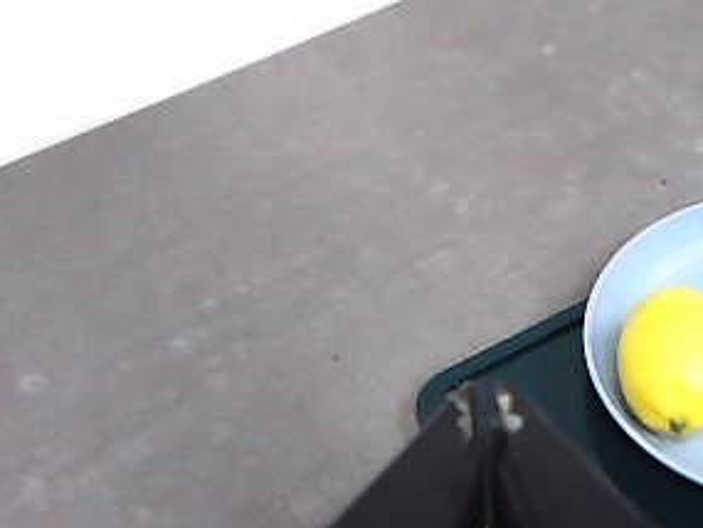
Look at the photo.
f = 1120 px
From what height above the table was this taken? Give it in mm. The camera is 466 mm above the table.
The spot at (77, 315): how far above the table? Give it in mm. The spot at (77, 315) is 0 mm above the table.
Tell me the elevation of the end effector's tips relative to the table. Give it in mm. The fingertips are 357 mm off the table.
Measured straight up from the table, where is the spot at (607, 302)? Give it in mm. Relative to the table, the height of the spot at (607, 302) is 25 mm.
